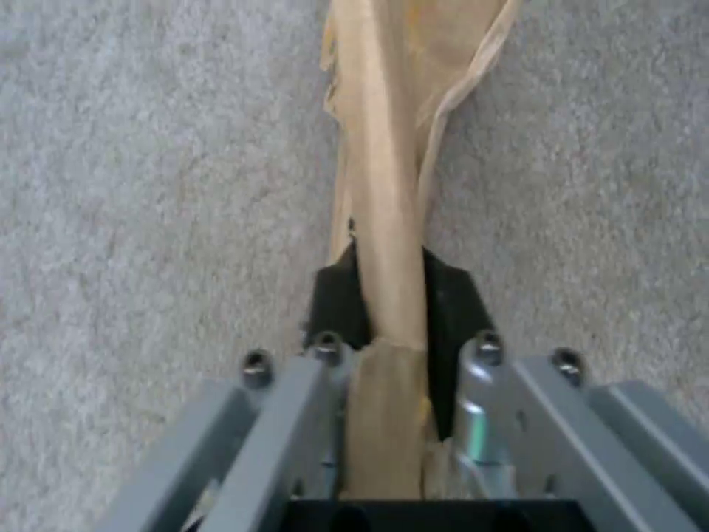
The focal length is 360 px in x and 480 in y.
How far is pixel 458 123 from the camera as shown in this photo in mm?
163

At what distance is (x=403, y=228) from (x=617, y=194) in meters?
0.117

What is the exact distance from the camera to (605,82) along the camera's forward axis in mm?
161

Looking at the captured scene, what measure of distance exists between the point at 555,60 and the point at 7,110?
26.3cm

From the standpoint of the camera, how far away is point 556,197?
160 mm

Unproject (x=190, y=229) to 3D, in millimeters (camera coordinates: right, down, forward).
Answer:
(-77, -14, 168)

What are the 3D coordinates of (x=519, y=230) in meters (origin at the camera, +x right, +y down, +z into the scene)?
(0.073, -0.013, 0.160)

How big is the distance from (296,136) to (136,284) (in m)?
0.091

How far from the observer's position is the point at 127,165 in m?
0.171

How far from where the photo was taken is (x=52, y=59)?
0.176 meters

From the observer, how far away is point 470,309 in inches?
3.77

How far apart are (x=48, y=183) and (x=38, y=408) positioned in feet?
0.262

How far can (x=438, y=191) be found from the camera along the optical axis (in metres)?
0.162

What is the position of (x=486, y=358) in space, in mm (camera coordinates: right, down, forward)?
(30, 15, 82)

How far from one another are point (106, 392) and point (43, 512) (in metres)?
0.049

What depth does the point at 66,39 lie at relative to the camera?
0.578ft

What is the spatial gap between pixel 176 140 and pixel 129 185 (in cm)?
2.7

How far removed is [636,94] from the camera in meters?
0.160
